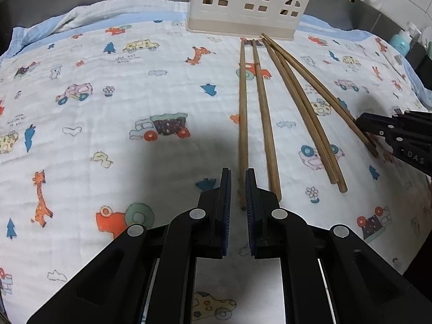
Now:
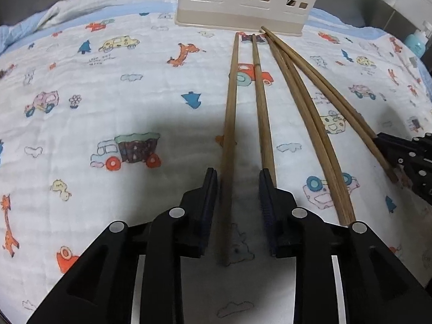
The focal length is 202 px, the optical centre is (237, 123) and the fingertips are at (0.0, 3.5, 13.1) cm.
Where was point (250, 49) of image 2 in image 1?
[251, 52]
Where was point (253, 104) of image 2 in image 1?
[255, 94]
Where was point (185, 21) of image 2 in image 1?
[195, 28]
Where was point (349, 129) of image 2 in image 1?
[334, 113]
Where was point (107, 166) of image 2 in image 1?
[146, 137]
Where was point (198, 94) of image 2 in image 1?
[213, 85]
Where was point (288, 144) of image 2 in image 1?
[285, 122]
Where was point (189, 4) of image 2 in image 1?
[199, 13]
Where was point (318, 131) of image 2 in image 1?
[308, 113]
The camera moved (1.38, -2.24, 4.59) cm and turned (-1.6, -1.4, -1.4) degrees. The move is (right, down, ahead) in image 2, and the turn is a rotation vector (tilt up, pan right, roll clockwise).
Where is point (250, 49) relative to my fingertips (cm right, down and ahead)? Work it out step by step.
Same point in image 1: (251, 52)
Lens distortion: small
With the camera's turn undone = (251, 52) rotated by (1.6, 1.4, 1.4) degrees = (258, 46)
Shift in x = 258 − 250 = 8 px, too small to triangulate
Depth ≈ 22.5 cm
Right of the camera ≈ 1.5 cm
Down from the camera ≈ -8.7 cm
Offset = (right, down, depth) − fingertips = (1.5, -8.7, 22.5) − (0.0, 3.5, 13.1) = (1.5, -12.2, 9.4) cm
Would the fingertips close on that exact spot? no
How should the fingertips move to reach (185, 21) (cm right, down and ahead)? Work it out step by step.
Same point in image 1: (195, 28)
Lens distortion: too large to triangulate
Depth ≈ 23.0 cm
Right of the camera ≈ -6.8 cm
Down from the camera ≈ -13.1 cm
Offset = (right, down, depth) − fingertips = (-6.8, -13.1, 23.0) − (0.0, 3.5, 13.1) = (-6.8, -16.6, 9.9) cm
Would the fingertips close on that exact spot? no
